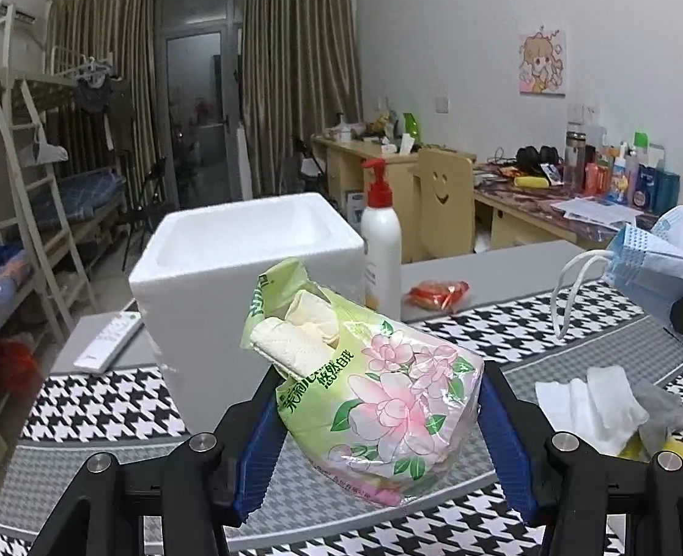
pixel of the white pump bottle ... (380,247)
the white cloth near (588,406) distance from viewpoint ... 27 centimetres.
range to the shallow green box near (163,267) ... Can't see any shallow green box.
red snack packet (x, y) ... (434,294)
